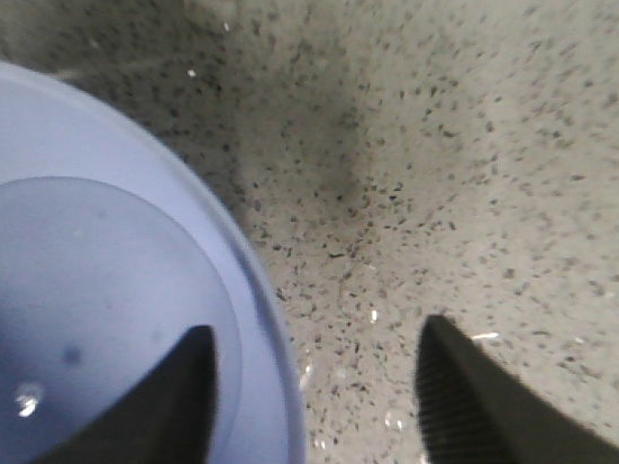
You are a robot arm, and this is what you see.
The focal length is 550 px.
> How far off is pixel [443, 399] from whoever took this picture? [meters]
0.099 m from the camera.
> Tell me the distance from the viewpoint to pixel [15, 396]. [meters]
About 0.166 m from the camera.
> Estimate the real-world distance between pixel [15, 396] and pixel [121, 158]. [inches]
Just about 3.0 in.
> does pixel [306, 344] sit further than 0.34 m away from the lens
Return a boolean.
False
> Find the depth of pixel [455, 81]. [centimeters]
Depth: 16.8 cm.
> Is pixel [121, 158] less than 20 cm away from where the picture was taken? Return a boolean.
True
